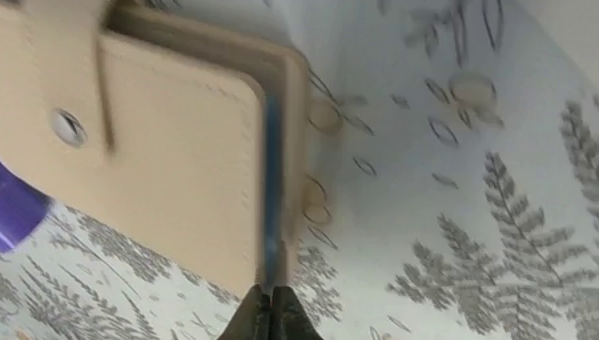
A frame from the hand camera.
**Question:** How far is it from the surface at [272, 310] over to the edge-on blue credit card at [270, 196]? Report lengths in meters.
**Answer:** 0.026 m.

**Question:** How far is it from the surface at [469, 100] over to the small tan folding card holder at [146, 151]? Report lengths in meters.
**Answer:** 0.073 m.

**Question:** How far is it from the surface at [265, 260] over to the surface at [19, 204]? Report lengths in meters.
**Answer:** 0.123 m.

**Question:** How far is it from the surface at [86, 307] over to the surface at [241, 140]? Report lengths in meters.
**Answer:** 0.209 m.

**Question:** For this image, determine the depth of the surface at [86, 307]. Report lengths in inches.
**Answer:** 11.2 in.

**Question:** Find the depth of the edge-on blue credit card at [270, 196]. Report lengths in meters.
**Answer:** 0.132 m.

